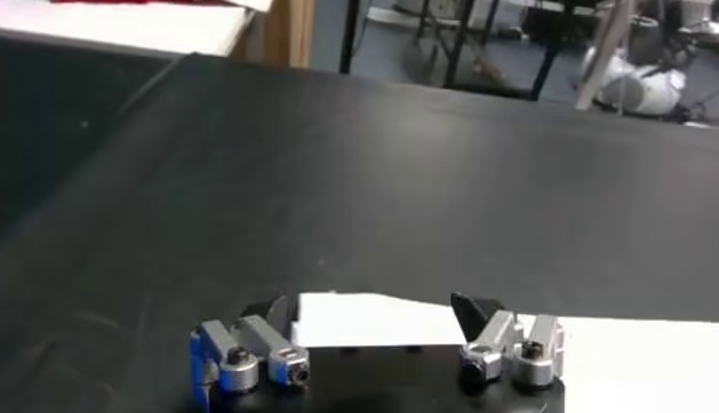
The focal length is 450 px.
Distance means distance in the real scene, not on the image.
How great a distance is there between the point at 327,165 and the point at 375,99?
0.14m

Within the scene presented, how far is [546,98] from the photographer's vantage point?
2665 mm

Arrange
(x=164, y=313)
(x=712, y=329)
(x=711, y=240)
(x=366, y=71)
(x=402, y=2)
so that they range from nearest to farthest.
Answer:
(x=164, y=313) → (x=712, y=329) → (x=711, y=240) → (x=366, y=71) → (x=402, y=2)

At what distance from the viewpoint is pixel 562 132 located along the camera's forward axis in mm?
491

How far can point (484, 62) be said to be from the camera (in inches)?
115.53

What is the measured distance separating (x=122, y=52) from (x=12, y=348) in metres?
0.38

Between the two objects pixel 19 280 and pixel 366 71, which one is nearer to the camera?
pixel 19 280

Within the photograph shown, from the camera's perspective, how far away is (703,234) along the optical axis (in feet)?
1.25

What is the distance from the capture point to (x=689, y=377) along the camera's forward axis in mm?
258

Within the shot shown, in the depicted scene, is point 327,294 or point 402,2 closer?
point 327,294

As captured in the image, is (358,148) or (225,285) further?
(358,148)

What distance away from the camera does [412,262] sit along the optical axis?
30.3 centimetres

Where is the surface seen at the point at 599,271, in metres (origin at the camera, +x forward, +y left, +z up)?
(0.324, -0.174, -0.047)

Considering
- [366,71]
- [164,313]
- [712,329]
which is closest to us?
[164,313]

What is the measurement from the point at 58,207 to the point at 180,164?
8.8 cm

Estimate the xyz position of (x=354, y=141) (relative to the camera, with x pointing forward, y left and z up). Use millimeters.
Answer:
(410, 5, 60)

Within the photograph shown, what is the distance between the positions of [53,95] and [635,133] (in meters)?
0.61

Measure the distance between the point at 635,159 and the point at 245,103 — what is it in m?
0.41

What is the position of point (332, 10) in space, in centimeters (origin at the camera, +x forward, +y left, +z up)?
(338.2, 21.0, 150.8)

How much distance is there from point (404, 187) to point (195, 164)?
168 mm

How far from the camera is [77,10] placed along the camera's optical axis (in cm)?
56.6

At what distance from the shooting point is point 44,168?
316mm

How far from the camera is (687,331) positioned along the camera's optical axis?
0.937 feet
